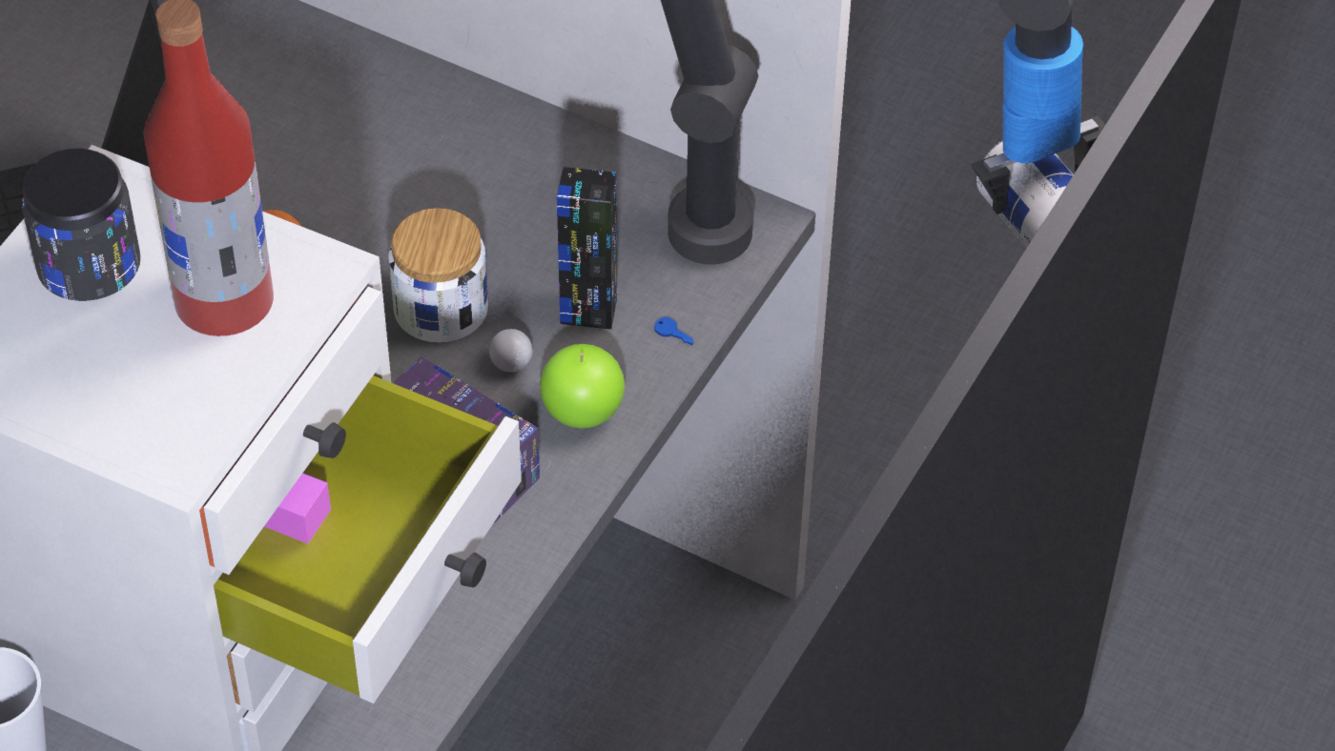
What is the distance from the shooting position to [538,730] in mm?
3253

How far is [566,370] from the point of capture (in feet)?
8.693

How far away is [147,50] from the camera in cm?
277.3

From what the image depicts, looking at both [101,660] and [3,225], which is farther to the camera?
[3,225]

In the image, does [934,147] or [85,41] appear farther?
[934,147]

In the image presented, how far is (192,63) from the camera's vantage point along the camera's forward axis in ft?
6.750

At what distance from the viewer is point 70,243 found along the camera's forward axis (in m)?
2.210

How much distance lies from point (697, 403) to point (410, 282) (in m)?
0.574

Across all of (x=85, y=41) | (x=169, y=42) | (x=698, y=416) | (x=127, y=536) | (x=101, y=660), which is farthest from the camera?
(x=698, y=416)

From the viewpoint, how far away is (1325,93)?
388.3cm

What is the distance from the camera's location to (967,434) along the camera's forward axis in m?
2.134

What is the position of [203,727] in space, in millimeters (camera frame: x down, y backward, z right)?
(284, -2388, -374)

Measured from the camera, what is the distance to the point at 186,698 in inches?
93.06

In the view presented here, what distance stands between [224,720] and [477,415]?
15.42 inches

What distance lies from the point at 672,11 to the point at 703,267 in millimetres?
308

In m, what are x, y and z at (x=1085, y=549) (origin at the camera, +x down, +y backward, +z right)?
(0.166, -2.831, 0.399)

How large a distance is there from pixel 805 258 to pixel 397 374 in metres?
0.445
